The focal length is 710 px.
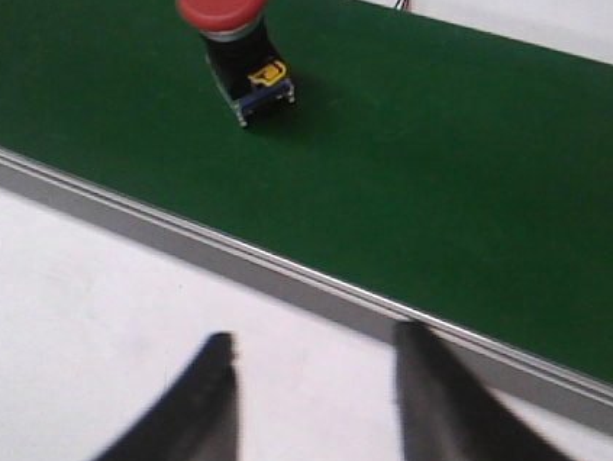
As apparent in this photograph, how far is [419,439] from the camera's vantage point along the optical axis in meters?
0.116

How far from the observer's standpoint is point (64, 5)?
1.266ft

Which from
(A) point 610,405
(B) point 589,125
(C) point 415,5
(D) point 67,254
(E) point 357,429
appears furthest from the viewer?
(C) point 415,5

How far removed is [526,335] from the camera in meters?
0.283

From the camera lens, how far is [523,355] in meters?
0.282

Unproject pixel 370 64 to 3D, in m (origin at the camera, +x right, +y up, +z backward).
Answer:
(0.031, 0.081, -0.345)

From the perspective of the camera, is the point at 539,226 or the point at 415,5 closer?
the point at 539,226

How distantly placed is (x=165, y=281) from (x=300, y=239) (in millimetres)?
108

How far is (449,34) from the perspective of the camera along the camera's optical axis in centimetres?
34.7

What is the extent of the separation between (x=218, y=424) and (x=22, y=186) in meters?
0.299

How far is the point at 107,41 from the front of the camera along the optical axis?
0.372m

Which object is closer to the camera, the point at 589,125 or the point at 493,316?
the point at 493,316

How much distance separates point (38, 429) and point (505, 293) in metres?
0.235

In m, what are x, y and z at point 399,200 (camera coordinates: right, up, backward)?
(0.041, 0.013, -0.313)

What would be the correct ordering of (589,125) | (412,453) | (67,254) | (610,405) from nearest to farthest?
1. (412,453)
2. (610,405)
3. (589,125)
4. (67,254)

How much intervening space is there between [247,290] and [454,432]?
11.16 inches

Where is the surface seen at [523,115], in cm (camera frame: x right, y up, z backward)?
(9.9, 5.3, -32.4)

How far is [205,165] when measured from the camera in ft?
1.088

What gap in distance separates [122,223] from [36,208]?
71 mm

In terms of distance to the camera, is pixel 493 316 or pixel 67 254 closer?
pixel 493 316

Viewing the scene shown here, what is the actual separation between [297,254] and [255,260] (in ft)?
0.091

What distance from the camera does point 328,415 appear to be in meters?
0.351

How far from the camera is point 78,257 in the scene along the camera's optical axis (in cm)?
39.8
